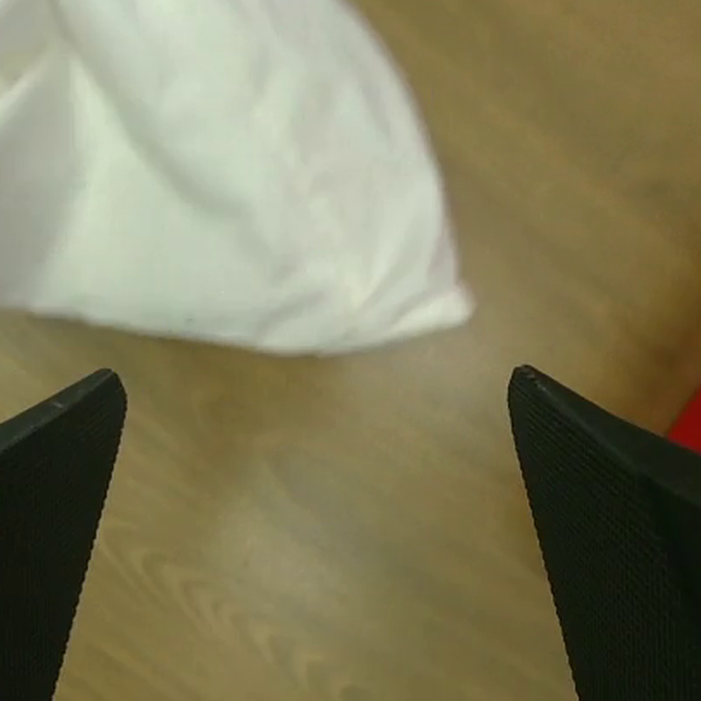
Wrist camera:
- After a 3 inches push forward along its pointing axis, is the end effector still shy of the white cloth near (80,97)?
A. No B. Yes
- B.
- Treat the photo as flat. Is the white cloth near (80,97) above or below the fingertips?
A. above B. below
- A.
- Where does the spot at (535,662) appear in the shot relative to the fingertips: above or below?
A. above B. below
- B.
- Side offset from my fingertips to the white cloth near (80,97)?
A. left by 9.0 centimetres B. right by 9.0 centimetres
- A.
